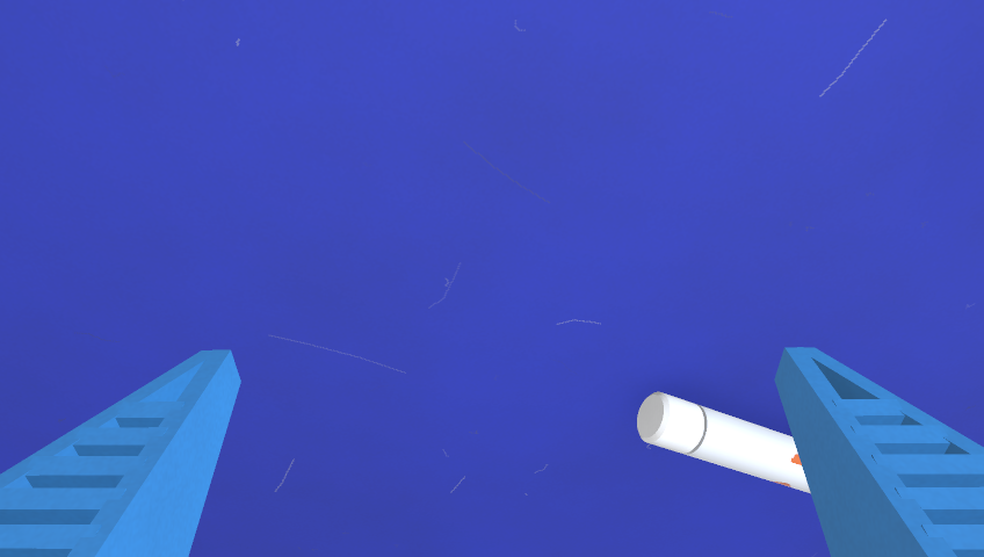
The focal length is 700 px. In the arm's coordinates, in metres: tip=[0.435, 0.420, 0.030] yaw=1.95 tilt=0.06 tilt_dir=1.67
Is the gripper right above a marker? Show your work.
Marker: at (721, 440)
Spot straight below the gripper: (491, 214)
Offset right in the image ≈ 0.054 m
Offset up in the image ≈ -0.060 m
Image right, in the arm's axes = (cos(yaw), sin(yaw)) = (cos(1.95), sin(1.95)) = (-0.370, 0.929)
Image up, in the arm's axes = (-sin(yaw), cos(yaw)) = (-0.929, -0.370)
Move = offset right * image right + offset up * image up = 0.054 * (-0.370, 0.929) + (-0.060) * (-0.929, -0.370) = (0.036, 0.072) m
New position = tip + move = (0.435, 0.420) + (0.036, 0.072) = (0.471, 0.492) m
Distance to move = sqrt(0.036^2 + 0.072^2) = 0.080 m
Lined up (within 0.02 m)? 0.080 >= 0.02, so no
